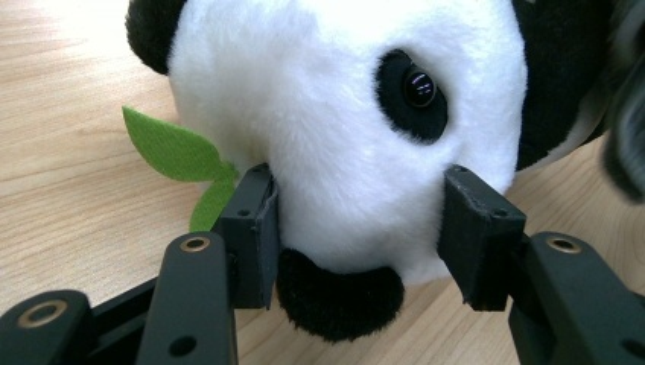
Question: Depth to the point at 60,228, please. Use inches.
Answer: 4.8

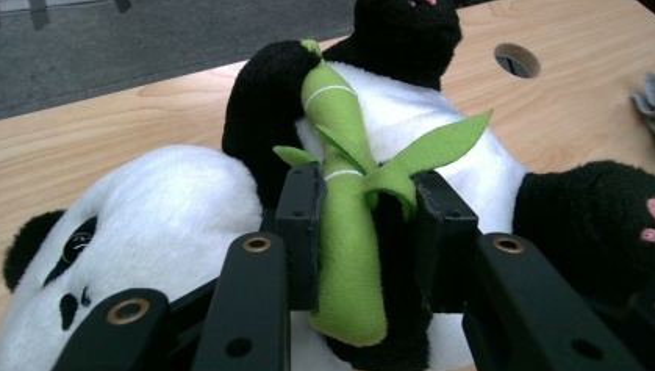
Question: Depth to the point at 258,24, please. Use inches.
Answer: 49.6

